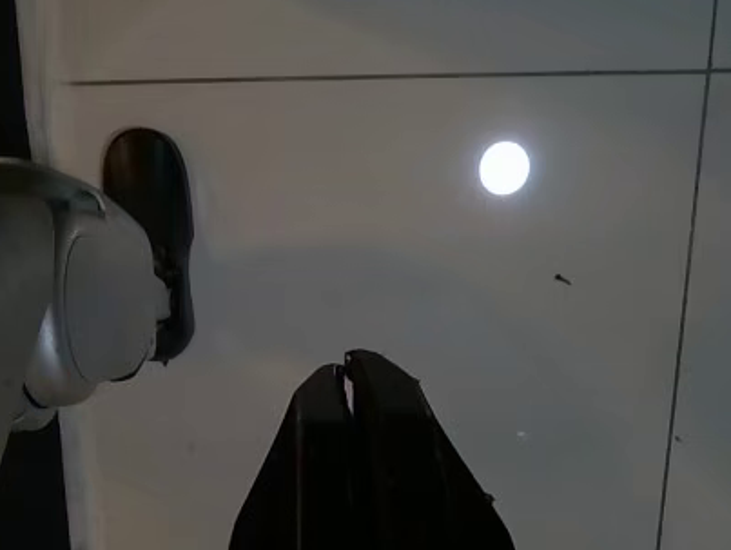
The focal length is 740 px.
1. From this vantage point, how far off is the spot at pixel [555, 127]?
about 64.5 centimetres
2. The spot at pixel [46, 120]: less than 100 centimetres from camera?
yes
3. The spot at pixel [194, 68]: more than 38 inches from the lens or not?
no
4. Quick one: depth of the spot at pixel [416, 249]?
about 65.3 centimetres
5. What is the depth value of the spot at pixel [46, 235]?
about 24.0 centimetres
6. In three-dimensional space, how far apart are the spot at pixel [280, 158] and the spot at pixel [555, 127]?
about 23.7 centimetres
